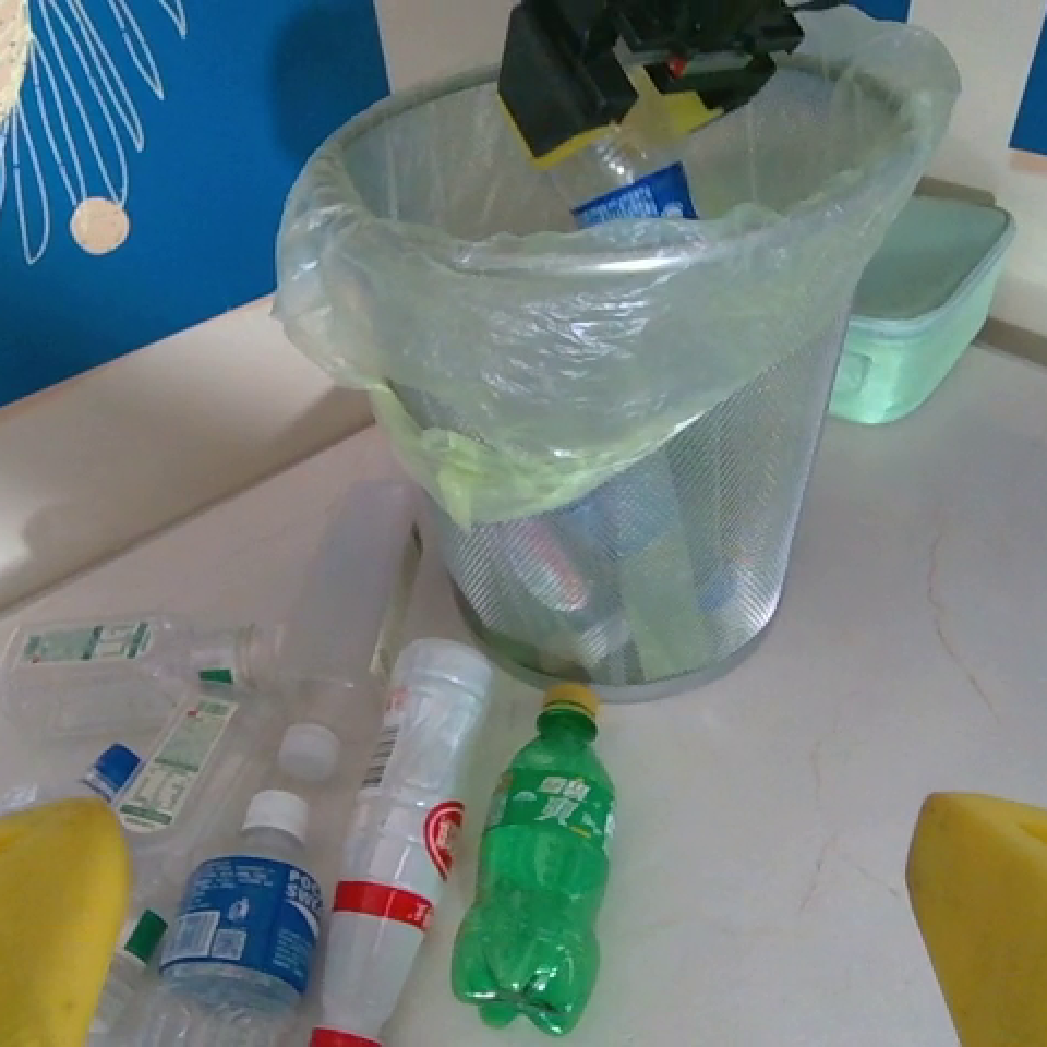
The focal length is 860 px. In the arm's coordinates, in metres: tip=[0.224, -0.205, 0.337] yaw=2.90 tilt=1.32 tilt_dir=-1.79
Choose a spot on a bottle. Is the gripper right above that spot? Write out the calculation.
Bottle: at (526, 958)
Where the gripper would land: below the image
Error right in the image ≈ -0.023 m
Error up in the image ≈ 0.100 m
Image right, in the arm's axes = (cos(yaw), sin(yaw)) = (cos(2.90), sin(2.90)) = (-0.971, 0.239)
Image up, in the arm's axes = (-sin(yaw), cos(yaw)) = (-0.239, -0.971)
Move = error right · image right + error up · image up = -0.023 · (-0.971, 0.239) + 0.100 · (-0.239, -0.971) = (-0.002, -0.103) m
New position = tip + move = (0.224, -0.205) + (-0.002, -0.103) = (0.222, -0.308) m
Length of the move = √((-0.002)² + (-0.103)²) = 0.103 m
Lined up (within 0.02 m)? 0.103 ≥ 0.02, so no
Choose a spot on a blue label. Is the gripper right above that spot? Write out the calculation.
Blue label: at (249, 910)
Where the gripper would land: below the image
Error right in the image ≈ -0.139 m
Error up in the image ≈ 0.121 m
Image right, in the arm's axes = (cos(yaw), sin(yaw)) = (cos(2.90), sin(2.90)) = (-0.971, 0.239)
Image up, in the arm's axes = (-sin(yaw), cos(yaw)) = (-0.239, -0.971)
Move = error right · image right + error up · image up = -0.139 · (-0.971, 0.239) + 0.121 · (-0.239, -0.971) = (0.106, -0.151) m
New position = tip + move = (0.224, -0.205) + (0.106, -0.151) = (0.330, -0.356) m
Length of the move = √(0.106² + (-0.151)²) = 0.184 m
Lined up (within 0.02 m)? 0.184 ≥ 0.02, so no
